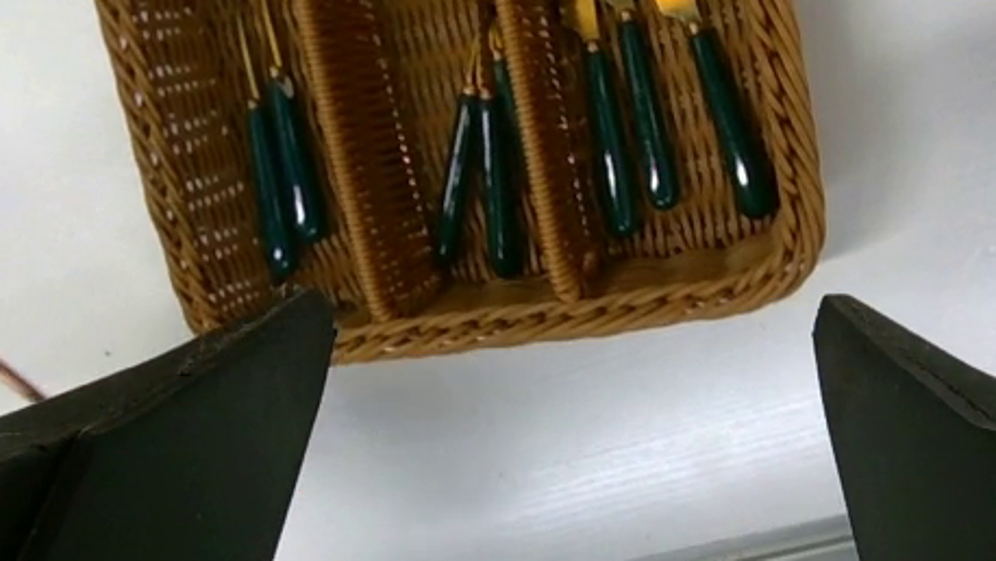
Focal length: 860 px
from the fingertips, is the rectangular brown wicker tray at (605, 288) under 330 mm away
True or false?
Answer:
True
